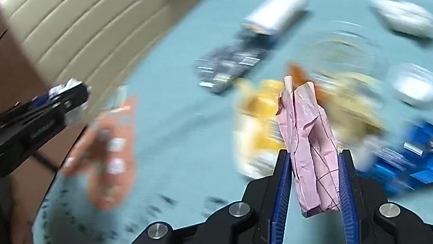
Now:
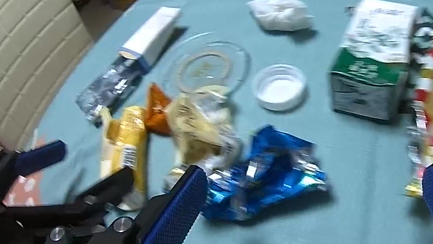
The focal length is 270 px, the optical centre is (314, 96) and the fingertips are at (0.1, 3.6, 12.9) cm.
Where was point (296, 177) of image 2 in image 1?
out of view
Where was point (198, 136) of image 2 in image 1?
[363, 118]
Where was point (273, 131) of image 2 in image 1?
[429, 123]
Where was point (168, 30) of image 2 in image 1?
[295, 12]
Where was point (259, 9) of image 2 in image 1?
[388, 10]
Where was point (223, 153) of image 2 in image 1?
[380, 135]
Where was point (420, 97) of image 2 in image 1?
out of view
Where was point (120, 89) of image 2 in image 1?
[252, 61]
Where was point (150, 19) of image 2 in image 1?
out of view
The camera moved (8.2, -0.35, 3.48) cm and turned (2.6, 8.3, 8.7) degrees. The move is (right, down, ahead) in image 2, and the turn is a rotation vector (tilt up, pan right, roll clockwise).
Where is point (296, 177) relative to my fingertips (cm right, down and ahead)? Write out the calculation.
Match in image 1: out of view, so can't triangulate
Depth by eye ~ 14.7 cm
Right of the camera ~ -1.0 cm
Down from the camera ~ 4.6 cm
From the fingertips = (right, down, depth) - fingertips = (-1.0, 4.6, 14.7) - (0.1, 3.6, 12.9) = (-1.1, 1.0, 1.8) cm
Between the fingers? maybe
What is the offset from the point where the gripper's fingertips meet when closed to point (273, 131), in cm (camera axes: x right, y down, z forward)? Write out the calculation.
Match in image 1: (429, 123)
Lens distortion: too large to triangulate
Depth by eye ~ 15.7 cm
Right of the camera = (x - centre x) * depth / focal length = (273 - 314) * 15.7 / 270 = -2.4 cm
Down from the camera = (y - centre y) * depth / focal length = (131 - 96) * 15.7 / 270 = 2.0 cm
From the fingertips = (right, down, depth) - fingertips = (-2.4, 2.0, 15.7) - (0.1, 3.6, 12.9) = (-2.5, -1.6, 2.8) cm
Between the fingers? no
